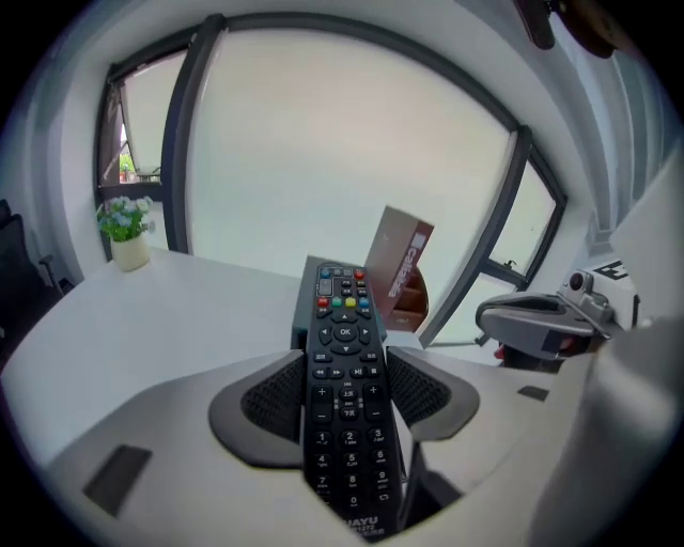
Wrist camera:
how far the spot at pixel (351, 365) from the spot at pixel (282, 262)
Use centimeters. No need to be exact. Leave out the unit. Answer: 77
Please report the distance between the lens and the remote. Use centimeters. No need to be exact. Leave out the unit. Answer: 11
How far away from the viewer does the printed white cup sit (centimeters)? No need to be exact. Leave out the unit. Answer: Not in view.
